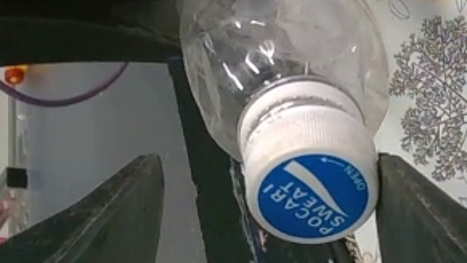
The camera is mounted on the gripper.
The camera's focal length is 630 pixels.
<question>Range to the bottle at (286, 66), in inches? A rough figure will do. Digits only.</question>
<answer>6</answer>
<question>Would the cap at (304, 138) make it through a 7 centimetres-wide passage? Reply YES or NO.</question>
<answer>YES</answer>
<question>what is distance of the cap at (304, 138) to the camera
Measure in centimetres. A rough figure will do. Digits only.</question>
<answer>13</answer>
